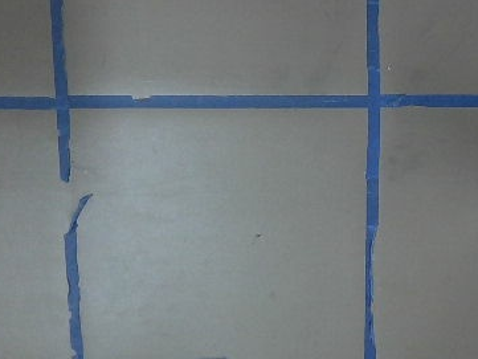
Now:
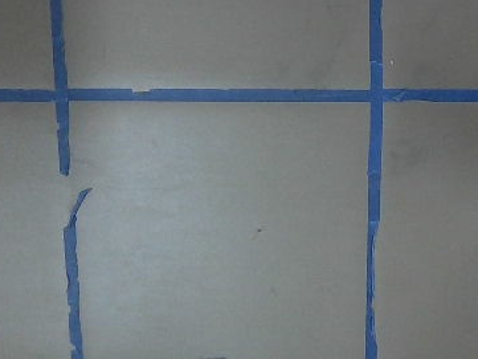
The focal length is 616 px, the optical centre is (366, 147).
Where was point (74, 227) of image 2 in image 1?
[75, 233]
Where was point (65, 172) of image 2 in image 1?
[66, 179]
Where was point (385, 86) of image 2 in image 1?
[383, 92]
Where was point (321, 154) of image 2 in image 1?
[319, 159]
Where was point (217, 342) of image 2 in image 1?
[217, 347]
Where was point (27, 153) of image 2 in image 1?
[28, 159]
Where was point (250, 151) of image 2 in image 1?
[250, 157]
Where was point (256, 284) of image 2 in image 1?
[255, 288]
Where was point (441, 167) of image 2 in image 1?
[439, 172]
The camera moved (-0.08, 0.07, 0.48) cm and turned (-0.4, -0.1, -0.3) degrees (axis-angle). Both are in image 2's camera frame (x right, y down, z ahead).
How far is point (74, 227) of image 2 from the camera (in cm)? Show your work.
Match in image 1: (75, 233)
Lens distortion: small
Without the rotation = (75, 233) rotated by (0.4, 0.1, 0.3) degrees = (76, 227)
Parallax in x = 76 - 74 = 2 px, too small to triangulate
Estimated depth ~ 49.7 cm
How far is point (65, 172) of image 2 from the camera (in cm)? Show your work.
Match in image 1: (66, 179)
Lens distortion: small
Without the rotation = (66, 179) rotated by (0.4, 0.1, 0.3) degrees = (67, 173)
Parallax in x = 67 - 65 = 2 px, too small to triangulate
Estimated depth ~ 49.0 cm
